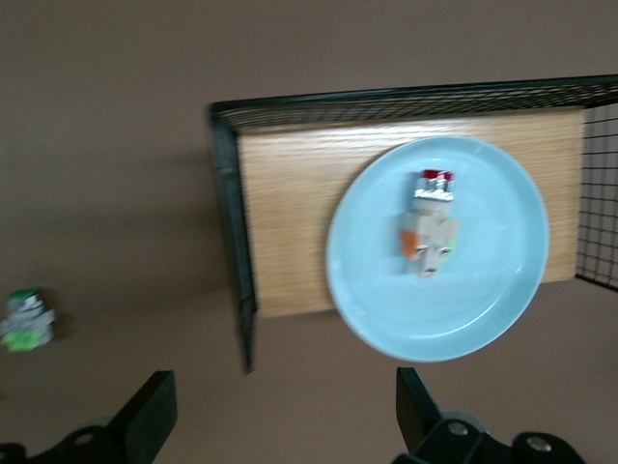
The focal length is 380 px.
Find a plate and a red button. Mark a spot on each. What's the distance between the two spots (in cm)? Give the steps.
Plate: at (482, 301), depth ≈ 33.5 cm
Red button: at (436, 175), depth ≈ 30.3 cm
Gap across the image ≈ 11.9 cm
Depth gap = 33.5 − 30.3 = 3.2 cm
Straight-line distance = √(gap across the image² + depth gap²) = √(11.9² + 3.2²) = 12.3 cm
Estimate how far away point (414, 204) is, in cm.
30.9
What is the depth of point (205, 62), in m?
0.418
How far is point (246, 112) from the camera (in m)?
0.208
